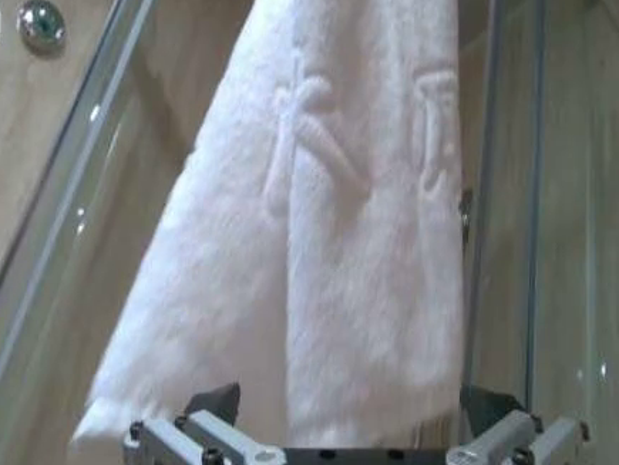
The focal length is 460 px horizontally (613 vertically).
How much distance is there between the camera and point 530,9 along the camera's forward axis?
66.1cm

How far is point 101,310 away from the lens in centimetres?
104.1

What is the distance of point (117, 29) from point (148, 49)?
17.60 inches

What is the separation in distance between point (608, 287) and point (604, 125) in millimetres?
228

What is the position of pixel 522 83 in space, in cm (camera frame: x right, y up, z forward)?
(29.0, 15.2, 61.7)

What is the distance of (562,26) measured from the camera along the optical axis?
73.2 cm

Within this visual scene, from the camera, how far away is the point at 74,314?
101.1cm

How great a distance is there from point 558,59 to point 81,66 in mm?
1024

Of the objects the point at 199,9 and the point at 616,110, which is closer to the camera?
the point at 616,110

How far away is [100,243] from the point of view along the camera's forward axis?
106.9 cm

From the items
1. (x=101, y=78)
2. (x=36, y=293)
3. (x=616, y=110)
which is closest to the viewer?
(x=36, y=293)

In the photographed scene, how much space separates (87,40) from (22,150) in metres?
0.26

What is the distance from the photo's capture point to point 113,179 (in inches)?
43.56

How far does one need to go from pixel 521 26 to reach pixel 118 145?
0.89 meters

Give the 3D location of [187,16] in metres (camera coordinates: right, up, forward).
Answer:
(-0.327, 0.436, 1.264)

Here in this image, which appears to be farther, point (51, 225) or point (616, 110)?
point (616, 110)

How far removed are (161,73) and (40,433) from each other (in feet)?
2.24

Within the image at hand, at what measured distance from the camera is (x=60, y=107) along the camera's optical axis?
1.08m

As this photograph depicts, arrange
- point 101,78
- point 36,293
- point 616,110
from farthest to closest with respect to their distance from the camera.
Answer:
1. point 616,110
2. point 101,78
3. point 36,293

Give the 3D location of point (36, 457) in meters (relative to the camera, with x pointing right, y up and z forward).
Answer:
(-0.536, -0.332, 0.919)

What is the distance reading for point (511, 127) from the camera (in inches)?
23.37

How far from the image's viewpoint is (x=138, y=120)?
1160 millimetres

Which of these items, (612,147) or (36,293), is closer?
(36,293)
